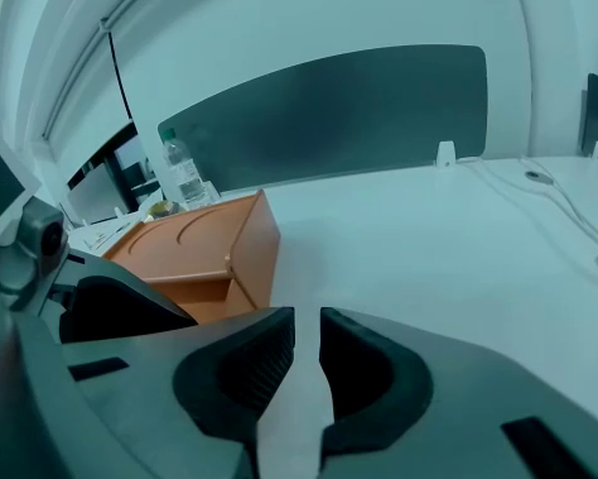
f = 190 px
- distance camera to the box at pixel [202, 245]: 191 millimeters.
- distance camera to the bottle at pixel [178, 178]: 414 millimeters.
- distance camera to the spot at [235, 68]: 496 millimeters.
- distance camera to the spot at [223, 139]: 409 millimeters.
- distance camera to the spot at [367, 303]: 176 millimeters.
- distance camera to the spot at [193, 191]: 443 millimeters.
